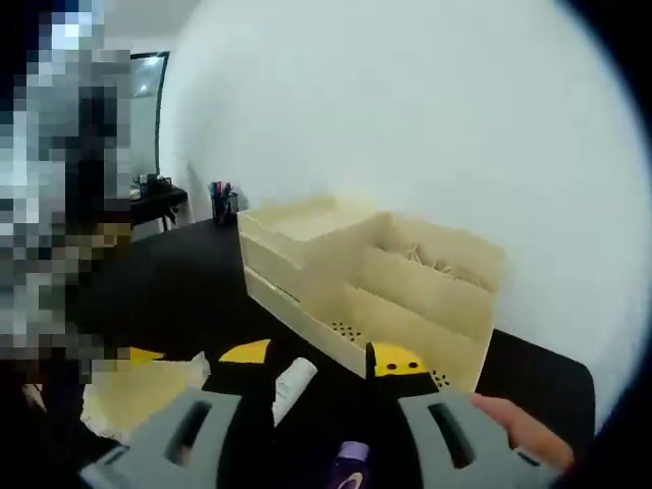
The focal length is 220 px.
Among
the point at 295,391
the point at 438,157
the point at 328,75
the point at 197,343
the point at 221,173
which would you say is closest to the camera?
the point at 295,391

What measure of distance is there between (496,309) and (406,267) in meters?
0.20

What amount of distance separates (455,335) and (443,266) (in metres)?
0.14

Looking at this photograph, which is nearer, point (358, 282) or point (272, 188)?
point (358, 282)

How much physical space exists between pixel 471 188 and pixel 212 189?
66.4cm

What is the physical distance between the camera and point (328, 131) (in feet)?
1.30

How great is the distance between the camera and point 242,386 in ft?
0.20

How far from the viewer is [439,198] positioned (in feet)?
0.99

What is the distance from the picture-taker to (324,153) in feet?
1.38

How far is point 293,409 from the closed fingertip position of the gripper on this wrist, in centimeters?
13.6

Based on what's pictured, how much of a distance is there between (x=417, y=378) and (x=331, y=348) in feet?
0.63

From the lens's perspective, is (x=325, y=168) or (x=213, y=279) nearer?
(x=213, y=279)

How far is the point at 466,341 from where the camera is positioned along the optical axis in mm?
179

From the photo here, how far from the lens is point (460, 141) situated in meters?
0.25

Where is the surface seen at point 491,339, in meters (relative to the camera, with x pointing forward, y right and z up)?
(0.254, 0.285, -0.164)

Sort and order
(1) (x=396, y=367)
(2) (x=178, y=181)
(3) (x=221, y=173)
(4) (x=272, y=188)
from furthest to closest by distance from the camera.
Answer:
(2) (x=178, y=181), (3) (x=221, y=173), (4) (x=272, y=188), (1) (x=396, y=367)

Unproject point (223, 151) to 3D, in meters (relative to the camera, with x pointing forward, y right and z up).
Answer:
(0.694, -0.374, 0.345)

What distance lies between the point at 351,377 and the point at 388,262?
16.6cm

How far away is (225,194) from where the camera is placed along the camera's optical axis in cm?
61.5

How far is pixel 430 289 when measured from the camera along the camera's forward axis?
26.3 cm

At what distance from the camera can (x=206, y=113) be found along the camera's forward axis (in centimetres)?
73.2

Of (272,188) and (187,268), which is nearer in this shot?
(187,268)

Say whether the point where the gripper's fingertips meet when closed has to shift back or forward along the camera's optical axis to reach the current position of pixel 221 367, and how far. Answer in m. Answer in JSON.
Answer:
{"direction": "back", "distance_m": 0.058}

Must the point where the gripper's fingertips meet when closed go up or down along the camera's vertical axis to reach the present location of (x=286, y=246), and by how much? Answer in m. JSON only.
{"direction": "up", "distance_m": 0.052}

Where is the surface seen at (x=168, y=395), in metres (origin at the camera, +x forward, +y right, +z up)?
(0.138, -0.164, -0.161)

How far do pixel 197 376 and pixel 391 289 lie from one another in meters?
0.28

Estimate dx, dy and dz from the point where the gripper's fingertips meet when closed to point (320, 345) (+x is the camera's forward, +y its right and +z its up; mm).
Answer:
(125, -15, -75)
